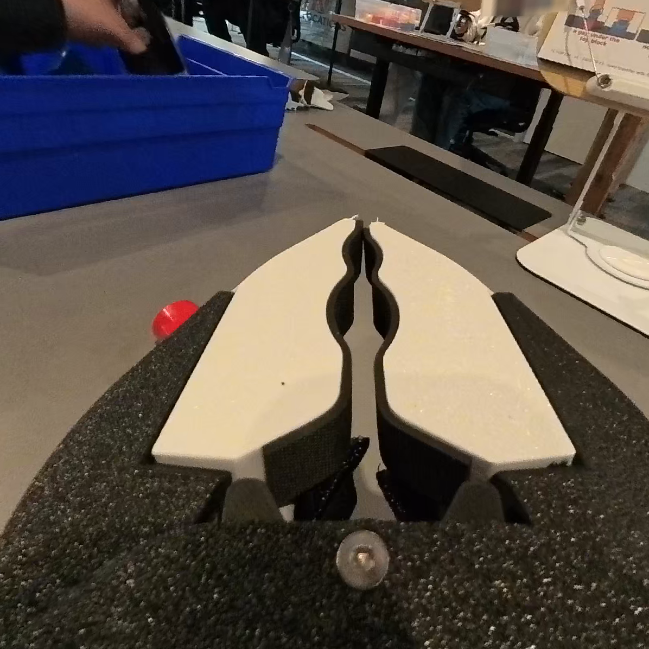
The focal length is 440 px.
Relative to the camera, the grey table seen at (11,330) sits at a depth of 25 cm.
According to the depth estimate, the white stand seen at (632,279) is 40 cm from the camera.
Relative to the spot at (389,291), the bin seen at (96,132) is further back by 23 cm.
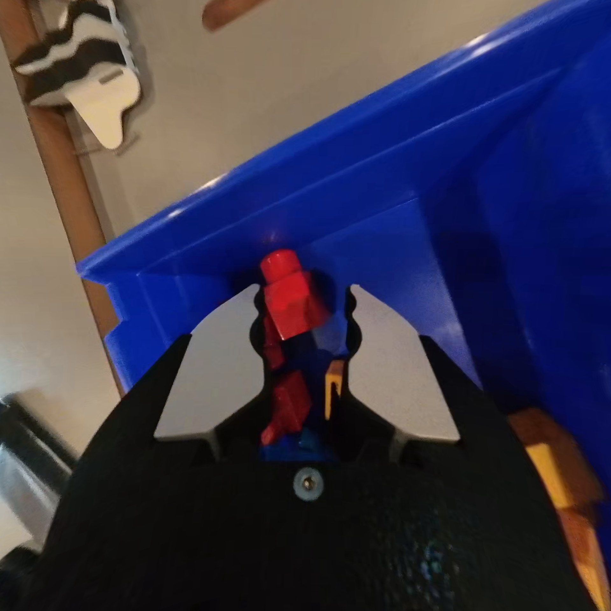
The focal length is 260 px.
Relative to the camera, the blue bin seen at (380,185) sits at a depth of 13 cm.
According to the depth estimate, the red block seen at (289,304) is 17 cm from the camera.
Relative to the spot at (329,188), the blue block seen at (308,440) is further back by 5 cm.
